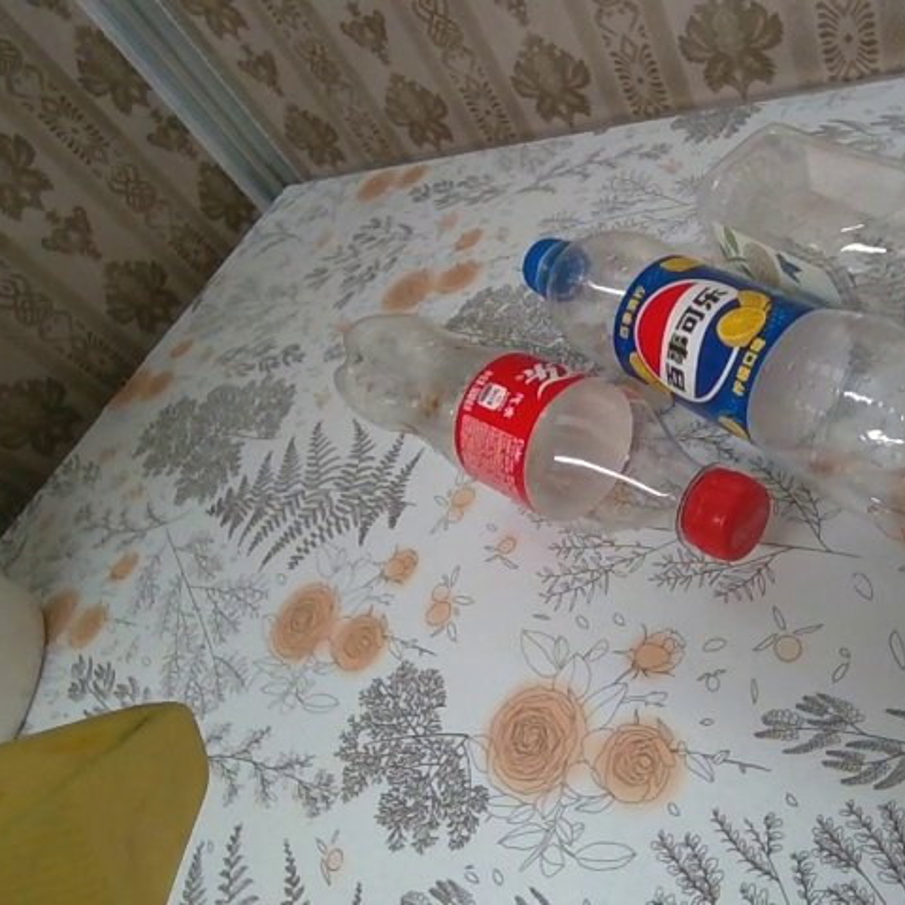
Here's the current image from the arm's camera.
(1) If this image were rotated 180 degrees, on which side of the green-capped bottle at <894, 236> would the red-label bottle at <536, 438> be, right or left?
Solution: right
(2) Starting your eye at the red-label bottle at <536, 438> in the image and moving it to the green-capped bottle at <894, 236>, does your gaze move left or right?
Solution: right
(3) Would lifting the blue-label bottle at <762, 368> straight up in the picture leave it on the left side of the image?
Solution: no
